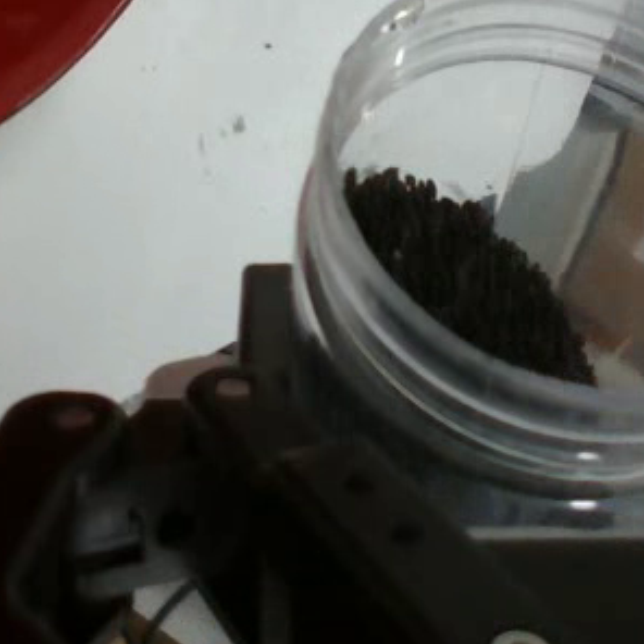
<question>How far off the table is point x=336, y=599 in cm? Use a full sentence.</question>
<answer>Relative to the table, the height of point x=336, y=599 is 18.0cm.</answer>
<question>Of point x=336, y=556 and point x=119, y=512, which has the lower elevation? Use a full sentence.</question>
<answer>The one that's lower is point x=119, y=512.</answer>
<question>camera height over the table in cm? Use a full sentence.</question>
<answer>The lens's height over the table is 20.7cm.</answer>
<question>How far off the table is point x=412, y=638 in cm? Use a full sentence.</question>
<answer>Point x=412, y=638 is 18.9cm above the table.</answer>
